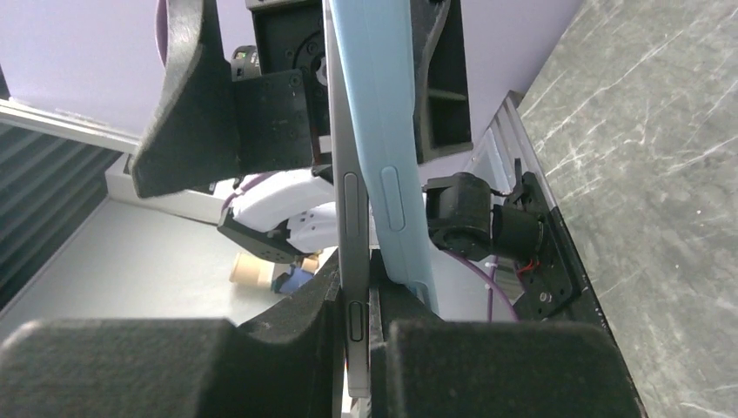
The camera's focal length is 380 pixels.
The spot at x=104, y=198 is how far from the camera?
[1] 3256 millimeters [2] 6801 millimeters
1
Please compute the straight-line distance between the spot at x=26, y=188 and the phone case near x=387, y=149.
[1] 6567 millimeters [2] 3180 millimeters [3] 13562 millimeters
2
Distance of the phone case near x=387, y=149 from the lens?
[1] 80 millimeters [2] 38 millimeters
1
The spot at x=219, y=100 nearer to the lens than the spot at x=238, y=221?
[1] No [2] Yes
2
